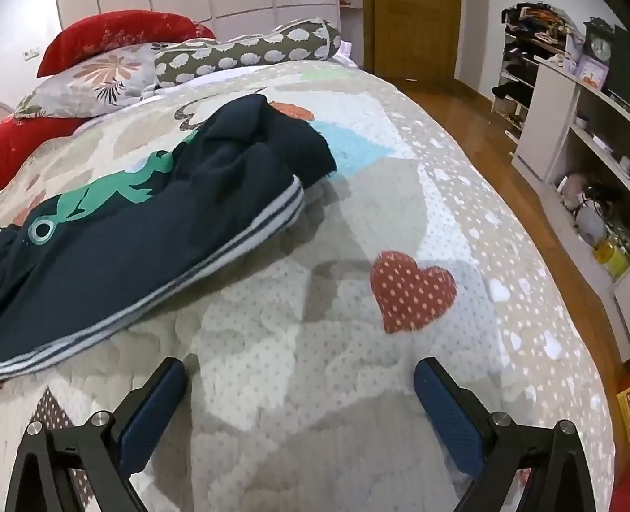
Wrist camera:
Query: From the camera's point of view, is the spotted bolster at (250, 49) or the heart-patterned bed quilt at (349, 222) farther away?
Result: The spotted bolster.
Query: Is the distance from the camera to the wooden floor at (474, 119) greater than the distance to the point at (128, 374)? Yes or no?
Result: Yes.
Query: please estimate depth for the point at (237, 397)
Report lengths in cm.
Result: About 9.3 centimetres.
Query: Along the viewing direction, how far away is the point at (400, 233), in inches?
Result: About 5.7 inches.
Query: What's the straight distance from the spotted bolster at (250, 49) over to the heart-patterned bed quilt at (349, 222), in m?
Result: About 0.528 metres.
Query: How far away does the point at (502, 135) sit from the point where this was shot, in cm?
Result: About 150.1 centimetres.
